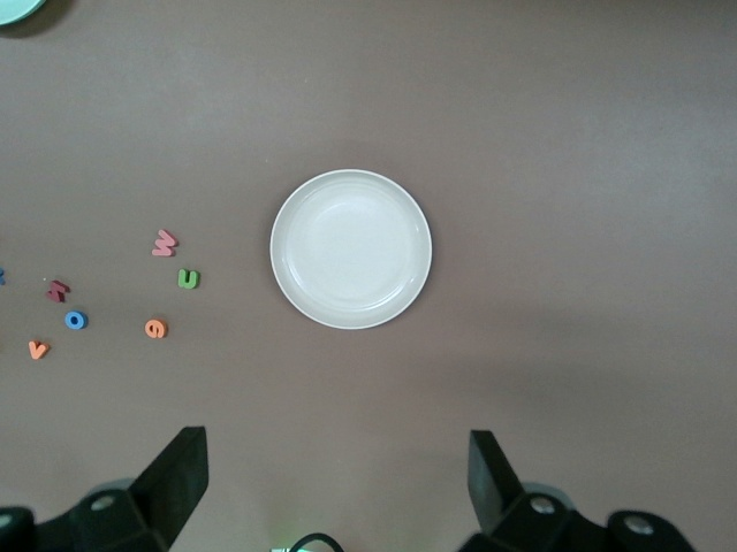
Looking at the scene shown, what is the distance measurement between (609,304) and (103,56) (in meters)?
0.70

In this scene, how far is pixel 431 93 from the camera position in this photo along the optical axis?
53.2 centimetres

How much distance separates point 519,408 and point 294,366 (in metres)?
0.32

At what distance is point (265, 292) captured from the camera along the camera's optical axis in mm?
588

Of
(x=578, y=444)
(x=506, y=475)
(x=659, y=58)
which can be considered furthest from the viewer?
(x=578, y=444)

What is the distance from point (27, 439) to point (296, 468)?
395 millimetres

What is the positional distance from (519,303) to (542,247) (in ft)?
0.25

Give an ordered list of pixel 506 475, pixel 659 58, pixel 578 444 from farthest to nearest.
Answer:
pixel 578 444 → pixel 659 58 → pixel 506 475

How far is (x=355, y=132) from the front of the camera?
1.782 feet

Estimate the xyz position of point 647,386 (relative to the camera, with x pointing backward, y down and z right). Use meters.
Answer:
(-0.599, 0.148, 0.375)

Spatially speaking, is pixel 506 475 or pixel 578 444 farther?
pixel 578 444

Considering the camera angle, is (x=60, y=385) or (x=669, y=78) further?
(x=60, y=385)

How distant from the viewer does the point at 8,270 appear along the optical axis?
0.59 meters

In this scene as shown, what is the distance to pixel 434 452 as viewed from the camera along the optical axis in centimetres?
62.8

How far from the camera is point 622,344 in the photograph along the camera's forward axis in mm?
589

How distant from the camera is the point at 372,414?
61.8cm

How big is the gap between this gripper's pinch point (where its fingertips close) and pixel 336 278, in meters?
0.42

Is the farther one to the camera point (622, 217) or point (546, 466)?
point (546, 466)

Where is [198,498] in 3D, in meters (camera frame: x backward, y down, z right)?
(-0.142, 0.071, -0.056)

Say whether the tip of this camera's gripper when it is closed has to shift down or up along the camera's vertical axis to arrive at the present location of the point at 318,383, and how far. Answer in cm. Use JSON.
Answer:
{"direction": "down", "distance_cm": 8.6}

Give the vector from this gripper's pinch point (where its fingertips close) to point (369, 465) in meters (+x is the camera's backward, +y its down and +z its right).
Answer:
(-0.471, 0.208, 0.007)

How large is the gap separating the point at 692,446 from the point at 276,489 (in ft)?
1.94

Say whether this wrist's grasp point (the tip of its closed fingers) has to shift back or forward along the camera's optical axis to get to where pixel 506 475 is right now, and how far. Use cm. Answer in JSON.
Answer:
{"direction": "back", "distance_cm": 4.7}

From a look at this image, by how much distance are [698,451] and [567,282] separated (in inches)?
12.40

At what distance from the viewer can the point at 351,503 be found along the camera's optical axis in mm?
648

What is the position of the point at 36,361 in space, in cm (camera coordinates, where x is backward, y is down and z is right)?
(-61.6, 11.7, -46.8)

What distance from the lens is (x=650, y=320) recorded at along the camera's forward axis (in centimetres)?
58.1
